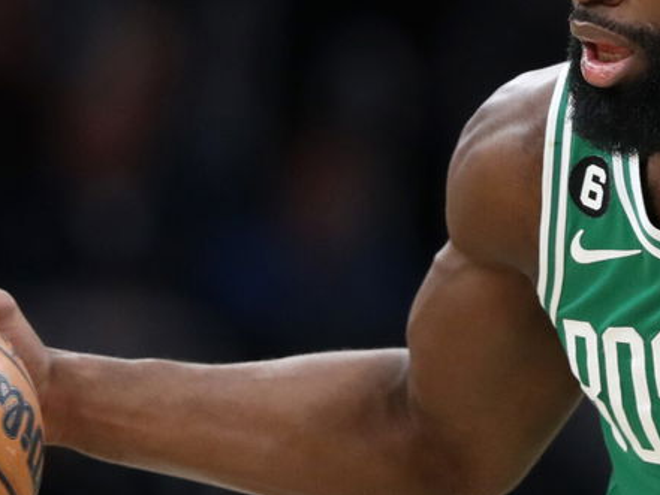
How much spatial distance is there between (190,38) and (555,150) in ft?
46.8

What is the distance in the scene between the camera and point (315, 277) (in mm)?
21526

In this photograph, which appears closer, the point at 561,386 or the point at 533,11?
the point at 561,386

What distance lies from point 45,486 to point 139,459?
9752mm

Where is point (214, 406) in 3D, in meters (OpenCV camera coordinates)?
(-0.22, 0.30, 10.07)

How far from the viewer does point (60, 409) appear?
1001 centimetres

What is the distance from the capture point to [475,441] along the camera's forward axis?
32.8 feet

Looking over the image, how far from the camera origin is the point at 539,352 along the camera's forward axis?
9898 millimetres

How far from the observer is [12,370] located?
938 centimetres

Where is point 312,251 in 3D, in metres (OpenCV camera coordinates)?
(-0.07, 0.02, 21.65)

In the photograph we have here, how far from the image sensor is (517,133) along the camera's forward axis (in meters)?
9.49

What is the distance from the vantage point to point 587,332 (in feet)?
30.0

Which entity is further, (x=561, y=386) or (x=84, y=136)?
(x=84, y=136)

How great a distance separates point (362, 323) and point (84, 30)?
8.66ft

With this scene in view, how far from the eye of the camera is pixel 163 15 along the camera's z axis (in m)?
22.8

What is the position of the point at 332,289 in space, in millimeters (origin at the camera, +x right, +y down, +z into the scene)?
(12, 168, 21461)

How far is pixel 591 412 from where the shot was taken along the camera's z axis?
74.2ft

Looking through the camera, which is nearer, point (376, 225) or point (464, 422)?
point (464, 422)

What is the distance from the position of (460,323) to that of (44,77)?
1258 cm

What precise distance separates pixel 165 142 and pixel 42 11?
126 cm

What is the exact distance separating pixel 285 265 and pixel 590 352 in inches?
494
